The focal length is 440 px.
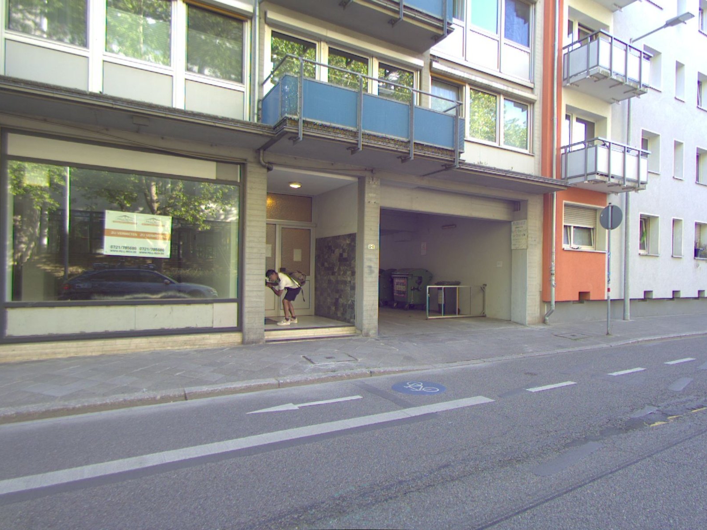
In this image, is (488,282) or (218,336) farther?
(488,282)

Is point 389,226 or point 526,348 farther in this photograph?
point 389,226

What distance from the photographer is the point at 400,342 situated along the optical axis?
871 cm

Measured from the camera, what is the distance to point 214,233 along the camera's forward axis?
9.78 metres

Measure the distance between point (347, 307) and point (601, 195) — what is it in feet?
30.1

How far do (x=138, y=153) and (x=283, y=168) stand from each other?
8.61ft

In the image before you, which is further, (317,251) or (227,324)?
(317,251)

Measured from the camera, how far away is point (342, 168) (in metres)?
9.19

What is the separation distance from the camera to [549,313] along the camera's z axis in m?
12.5

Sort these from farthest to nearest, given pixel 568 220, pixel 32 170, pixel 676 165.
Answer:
1. pixel 676 165
2. pixel 568 220
3. pixel 32 170

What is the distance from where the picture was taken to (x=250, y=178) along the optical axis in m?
8.24

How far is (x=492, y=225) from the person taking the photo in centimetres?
1324

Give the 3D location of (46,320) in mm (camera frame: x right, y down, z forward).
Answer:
(-4733, 822, 6798)

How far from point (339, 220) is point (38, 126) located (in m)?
5.82

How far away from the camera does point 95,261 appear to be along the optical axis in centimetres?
1915

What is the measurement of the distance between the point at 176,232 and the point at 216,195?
301 inches

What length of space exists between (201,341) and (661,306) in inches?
628

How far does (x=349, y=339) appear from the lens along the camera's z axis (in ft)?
28.6

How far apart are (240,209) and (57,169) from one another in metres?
2.99

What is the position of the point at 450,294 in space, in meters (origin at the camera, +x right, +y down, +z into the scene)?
(3.19, 0.93, 14.22)

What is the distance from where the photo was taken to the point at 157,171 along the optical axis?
24.8 ft

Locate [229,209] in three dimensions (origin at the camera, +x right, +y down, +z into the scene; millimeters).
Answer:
(-2464, -1059, 8738)

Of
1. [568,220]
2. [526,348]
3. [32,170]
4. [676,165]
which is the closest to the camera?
[32,170]
